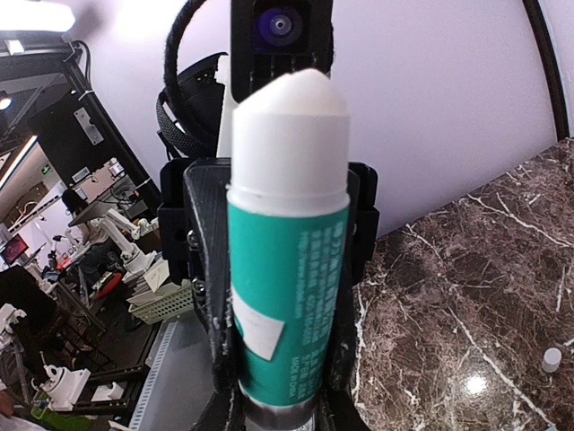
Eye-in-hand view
For the small white cap at 290,152 to reach the location of the glue stick at 288,197, what distances along the camera's left/right, up/down and forward/back are needed? Give it in meters. -> left by 0.000 / down by 0.007 / forward by 0.002
Do you think the small white cap at 290,152 is narrow enough for the gripper fingers if they open to 0.03m? Return a boolean. -> true
